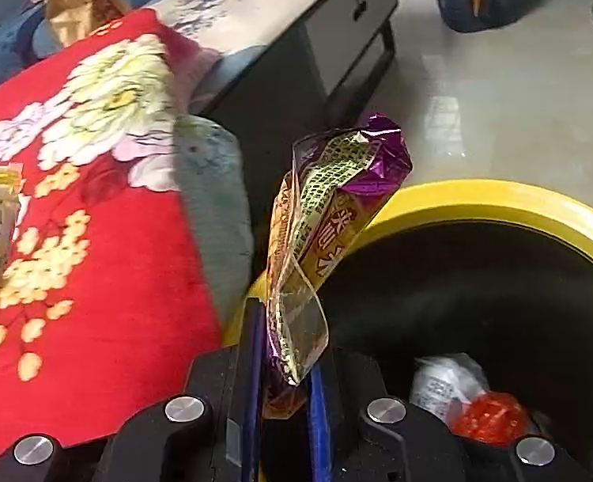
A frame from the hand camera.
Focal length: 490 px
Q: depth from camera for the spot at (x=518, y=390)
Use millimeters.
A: Approx. 382 millimeters
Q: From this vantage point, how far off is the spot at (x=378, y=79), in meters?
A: Approx. 1.418 meters
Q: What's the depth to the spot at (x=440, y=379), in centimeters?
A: Approx. 38.2 centimeters
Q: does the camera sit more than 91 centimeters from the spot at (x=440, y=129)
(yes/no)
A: Yes
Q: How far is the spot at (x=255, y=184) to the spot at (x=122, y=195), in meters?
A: Approx. 0.596 meters
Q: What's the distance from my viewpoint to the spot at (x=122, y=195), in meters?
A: Approx. 0.319 meters
